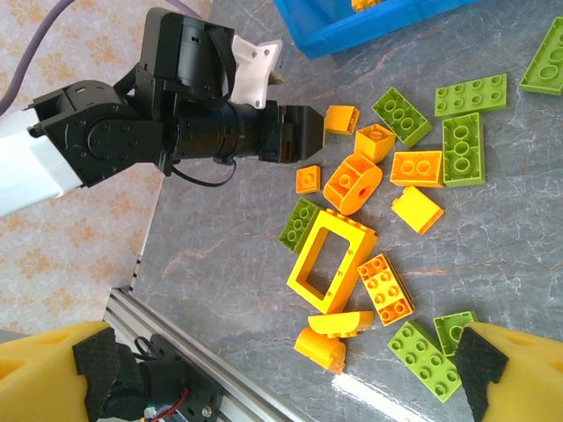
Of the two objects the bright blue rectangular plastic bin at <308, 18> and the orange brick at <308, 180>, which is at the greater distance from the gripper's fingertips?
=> bright blue rectangular plastic bin
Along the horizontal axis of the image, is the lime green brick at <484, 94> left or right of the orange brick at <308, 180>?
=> right
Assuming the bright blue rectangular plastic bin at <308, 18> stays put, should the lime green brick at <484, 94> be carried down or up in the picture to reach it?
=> up
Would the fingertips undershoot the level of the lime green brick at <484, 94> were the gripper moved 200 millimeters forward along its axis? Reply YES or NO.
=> YES
